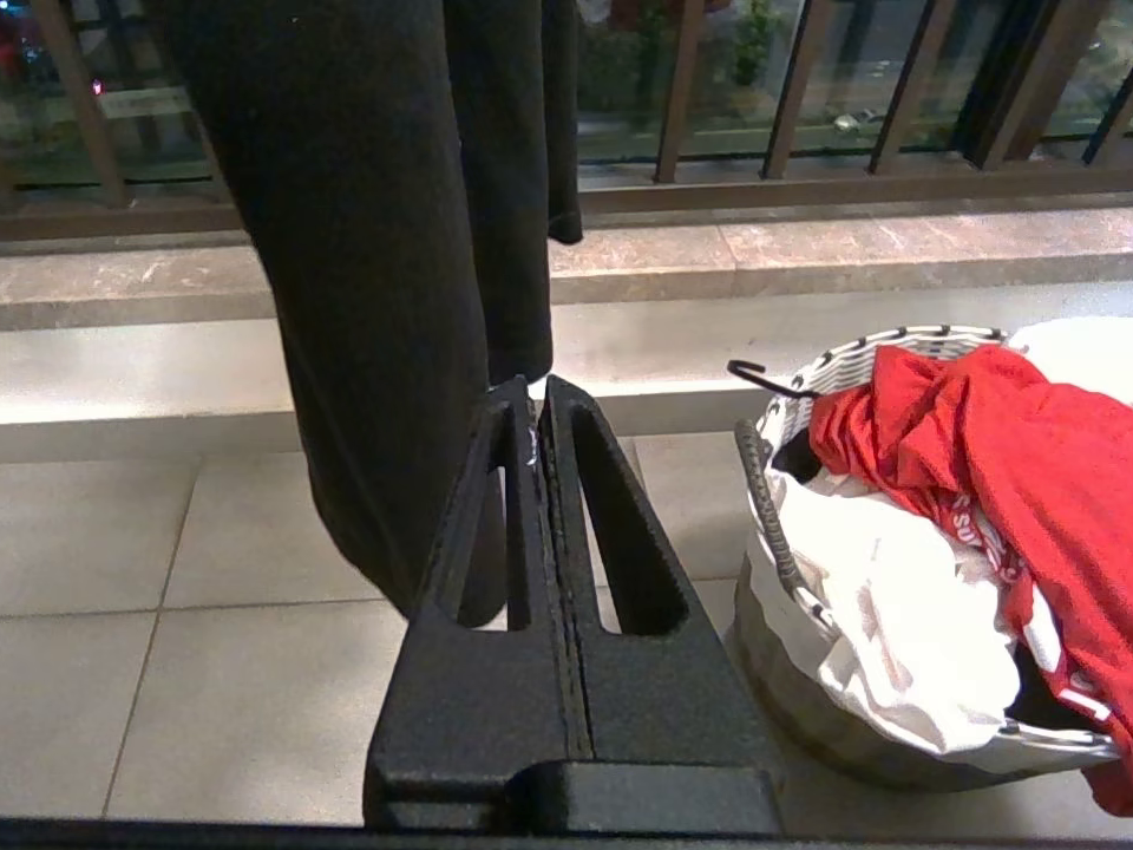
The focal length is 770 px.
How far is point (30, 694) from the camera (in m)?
0.876
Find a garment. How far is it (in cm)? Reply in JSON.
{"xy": [919, 671], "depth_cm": 49.7}
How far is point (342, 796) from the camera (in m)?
0.788
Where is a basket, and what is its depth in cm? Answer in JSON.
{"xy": [783, 621], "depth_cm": 62.3}
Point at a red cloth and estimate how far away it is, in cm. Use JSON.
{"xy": [962, 432], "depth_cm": 54.8}
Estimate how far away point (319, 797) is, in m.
0.787
